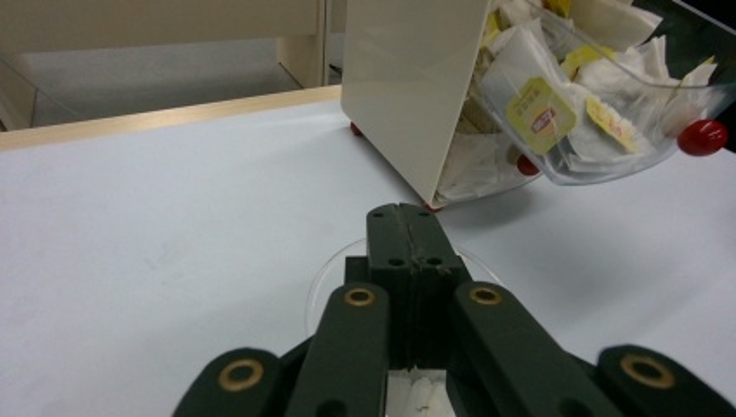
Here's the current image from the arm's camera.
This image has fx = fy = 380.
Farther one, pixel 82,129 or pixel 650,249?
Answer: Pixel 82,129.
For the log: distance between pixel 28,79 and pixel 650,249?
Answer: 2264 millimetres.
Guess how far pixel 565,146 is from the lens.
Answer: 179 millimetres.
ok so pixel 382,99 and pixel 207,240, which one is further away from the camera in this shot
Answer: Pixel 382,99.
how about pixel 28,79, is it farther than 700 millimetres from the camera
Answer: Yes.
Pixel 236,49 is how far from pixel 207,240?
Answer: 2336 millimetres.
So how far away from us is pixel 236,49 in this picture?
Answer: 2260 millimetres.
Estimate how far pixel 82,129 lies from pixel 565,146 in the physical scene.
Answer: 422 millimetres.
